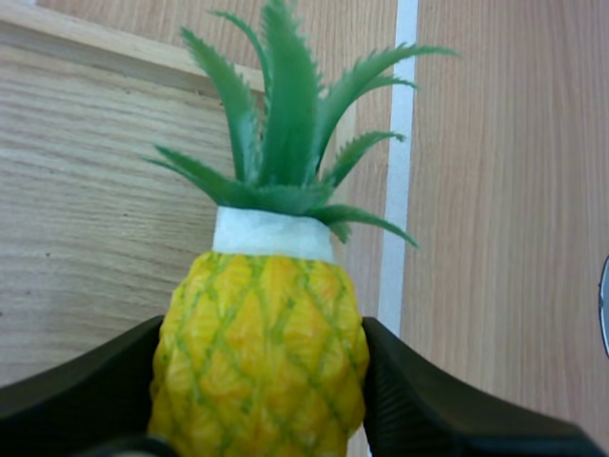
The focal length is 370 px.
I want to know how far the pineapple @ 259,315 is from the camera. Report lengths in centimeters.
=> 8.5 centimeters
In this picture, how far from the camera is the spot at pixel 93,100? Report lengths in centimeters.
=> 13.2 centimeters
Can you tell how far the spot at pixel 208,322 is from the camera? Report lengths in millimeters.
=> 86 millimeters
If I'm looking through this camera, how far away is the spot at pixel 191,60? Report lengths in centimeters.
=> 13.0 centimeters
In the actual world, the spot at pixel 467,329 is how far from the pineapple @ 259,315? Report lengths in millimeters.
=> 135 millimeters
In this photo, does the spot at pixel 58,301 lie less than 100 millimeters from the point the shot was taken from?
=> No
